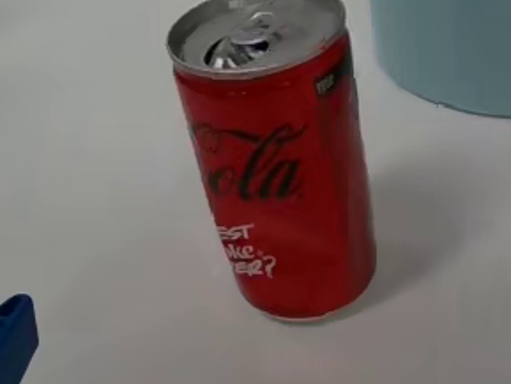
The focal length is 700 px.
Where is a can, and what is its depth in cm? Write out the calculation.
Location: (276, 154)
Edges: (199, 166), (362, 140)
Size in the image = sqrt((362 - 199)^2 + (166 - 140)^2) = 165 px
Real size: about 4.9 cm
Distance = focal length * real size / size in the image = 700 * 4.9 / 165 = 20.8 cm
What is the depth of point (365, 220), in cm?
22.7
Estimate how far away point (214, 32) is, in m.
0.202
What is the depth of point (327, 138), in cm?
19.6
